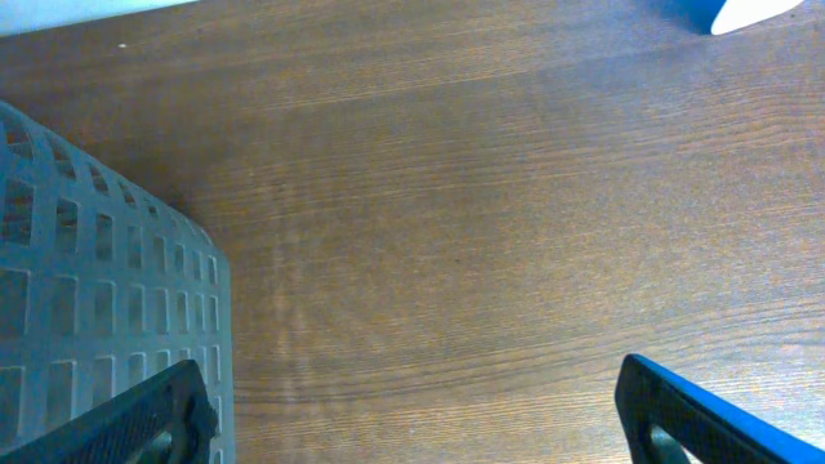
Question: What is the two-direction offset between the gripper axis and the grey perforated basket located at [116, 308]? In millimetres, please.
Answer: left: 152 millimetres and down: 56 millimetres

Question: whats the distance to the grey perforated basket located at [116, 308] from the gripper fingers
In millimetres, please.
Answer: 192 millimetres

